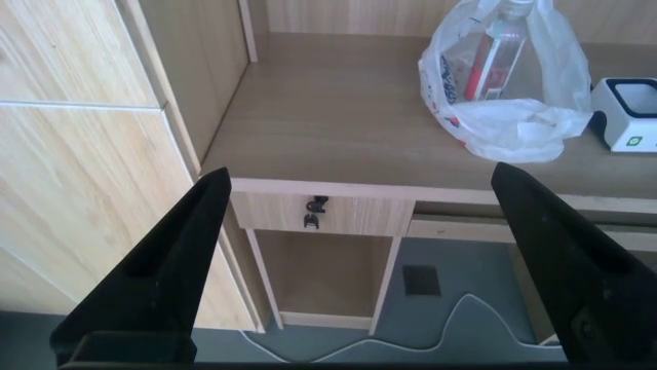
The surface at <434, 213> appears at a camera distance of fifty-six centimetres.
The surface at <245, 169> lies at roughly forty-nine centimetres from the camera.
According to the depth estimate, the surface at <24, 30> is thirty-four centimetres from the camera.
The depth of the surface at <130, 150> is forty-five centimetres.
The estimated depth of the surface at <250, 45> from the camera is sixty-five centimetres.
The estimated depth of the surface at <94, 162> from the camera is forty-eight centimetres.
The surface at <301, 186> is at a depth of forty-eight centimetres.
